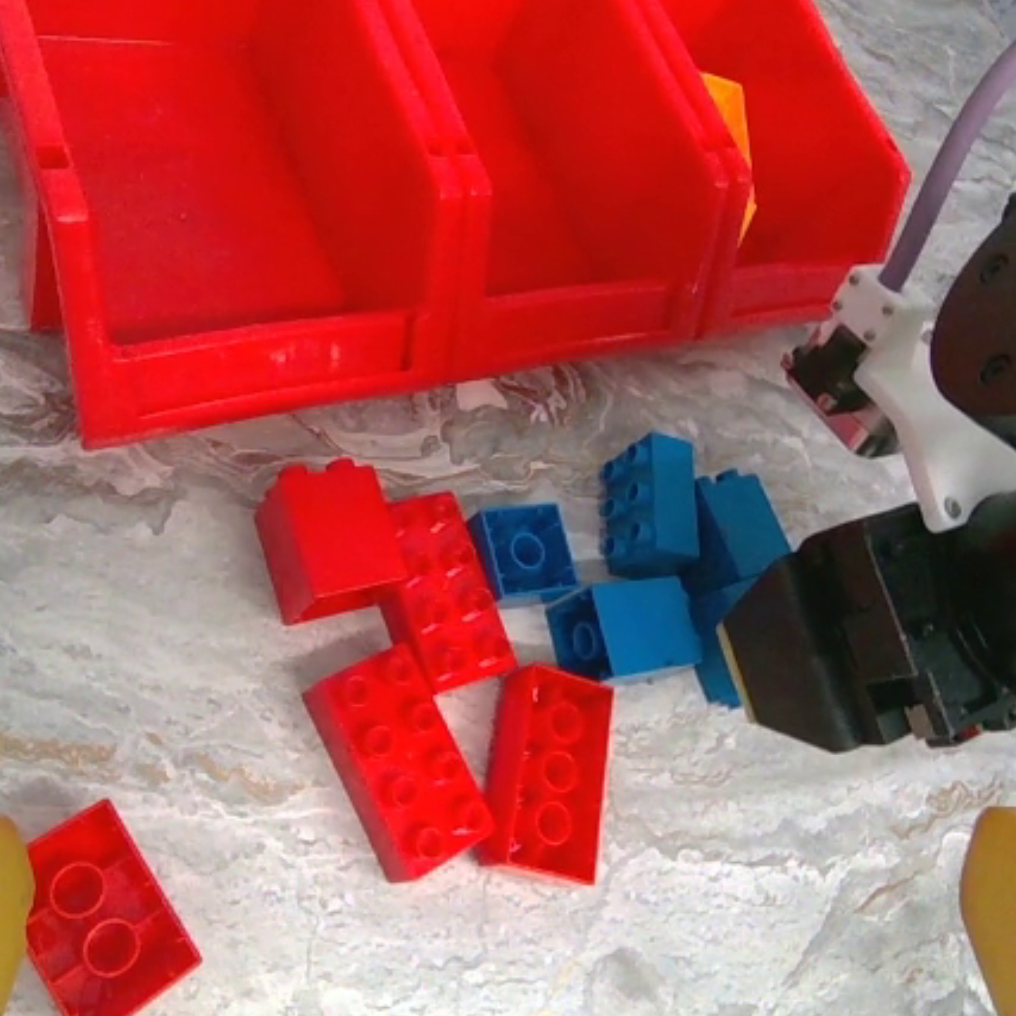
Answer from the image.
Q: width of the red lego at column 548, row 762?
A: Looks like 36 millimeters.
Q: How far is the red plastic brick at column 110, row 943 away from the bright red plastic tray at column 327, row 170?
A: The distance is about 258 millimeters.
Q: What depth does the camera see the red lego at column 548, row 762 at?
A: Approximately 296 millimeters.
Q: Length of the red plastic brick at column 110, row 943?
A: I make the red plastic brick at column 110, row 943 about 47 millimeters.
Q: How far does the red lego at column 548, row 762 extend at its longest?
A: Probably 63 millimeters.
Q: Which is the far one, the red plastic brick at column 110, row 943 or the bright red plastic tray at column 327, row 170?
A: Looks like the bright red plastic tray.
